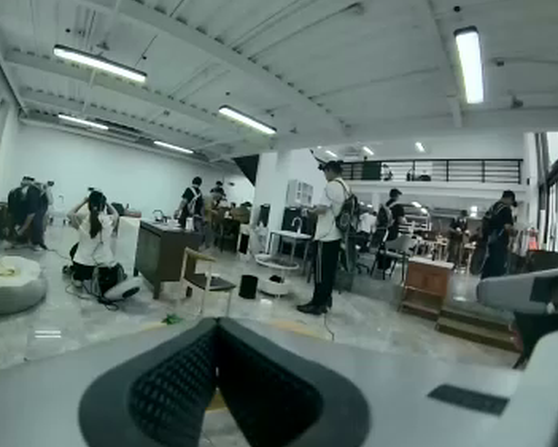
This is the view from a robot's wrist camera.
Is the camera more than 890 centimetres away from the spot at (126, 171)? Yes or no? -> no
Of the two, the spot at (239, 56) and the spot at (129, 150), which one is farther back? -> Looking at the spot at (239, 56) and the spot at (129, 150), the one further back is the spot at (129, 150).
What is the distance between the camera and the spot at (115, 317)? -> From the lens, the spot at (115, 317) is about 164 centimetres away.
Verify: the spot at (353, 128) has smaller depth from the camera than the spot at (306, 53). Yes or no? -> no
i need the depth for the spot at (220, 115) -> Along the camera's viewing axis, the spot at (220, 115) is 424 centimetres out.
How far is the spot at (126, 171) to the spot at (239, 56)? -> The actual distance between the spot at (126, 171) and the spot at (239, 56) is close to 370 centimetres.
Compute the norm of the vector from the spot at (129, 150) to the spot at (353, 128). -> The distance from the spot at (129, 150) to the spot at (353, 128) is 468 centimetres.
